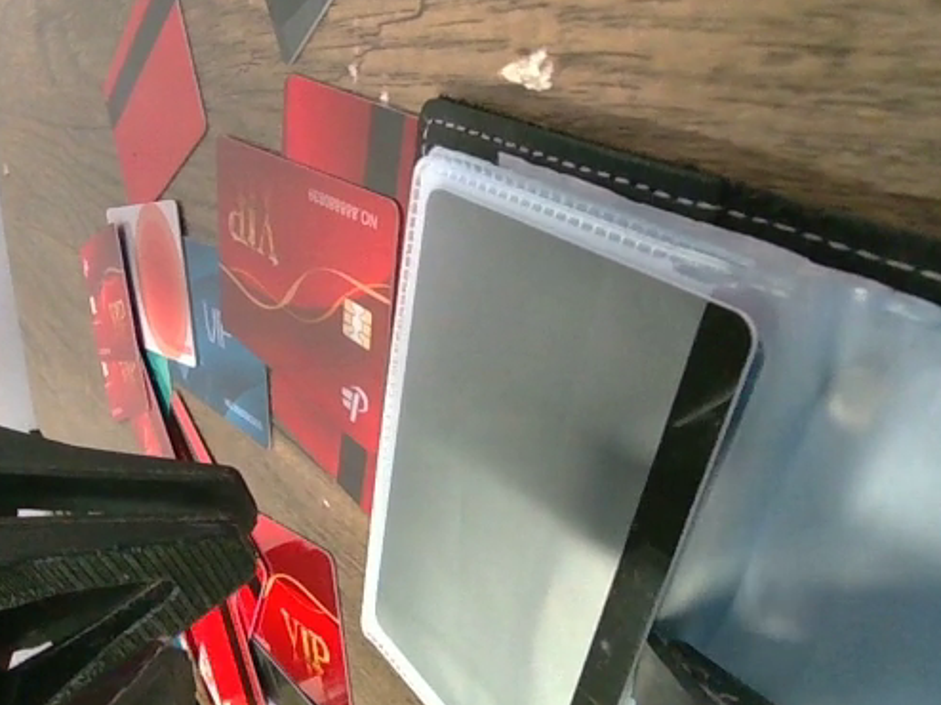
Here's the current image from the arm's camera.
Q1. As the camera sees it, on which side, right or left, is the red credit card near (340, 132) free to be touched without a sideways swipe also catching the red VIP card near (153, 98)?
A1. right

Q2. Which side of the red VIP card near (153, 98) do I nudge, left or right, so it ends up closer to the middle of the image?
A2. left

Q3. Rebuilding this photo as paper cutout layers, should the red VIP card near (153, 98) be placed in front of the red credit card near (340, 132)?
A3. no

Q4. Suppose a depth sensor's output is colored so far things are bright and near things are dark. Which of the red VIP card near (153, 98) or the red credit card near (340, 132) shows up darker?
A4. the red credit card

